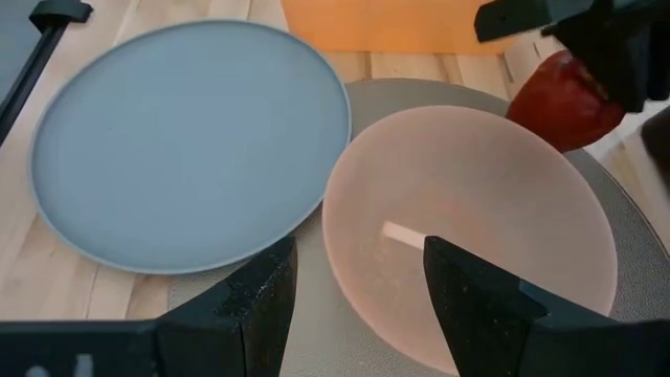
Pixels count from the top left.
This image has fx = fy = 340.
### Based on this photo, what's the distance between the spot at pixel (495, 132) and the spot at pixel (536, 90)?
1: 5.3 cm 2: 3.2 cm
1

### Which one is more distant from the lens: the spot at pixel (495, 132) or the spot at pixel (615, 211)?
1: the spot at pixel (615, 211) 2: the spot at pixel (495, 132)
1

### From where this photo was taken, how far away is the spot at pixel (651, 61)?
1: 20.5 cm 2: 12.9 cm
1

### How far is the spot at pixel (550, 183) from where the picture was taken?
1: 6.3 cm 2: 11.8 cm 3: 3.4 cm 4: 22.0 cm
4

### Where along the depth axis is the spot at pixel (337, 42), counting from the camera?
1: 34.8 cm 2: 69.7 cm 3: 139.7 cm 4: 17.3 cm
1

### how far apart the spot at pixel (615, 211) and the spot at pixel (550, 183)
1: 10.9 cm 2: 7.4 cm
1

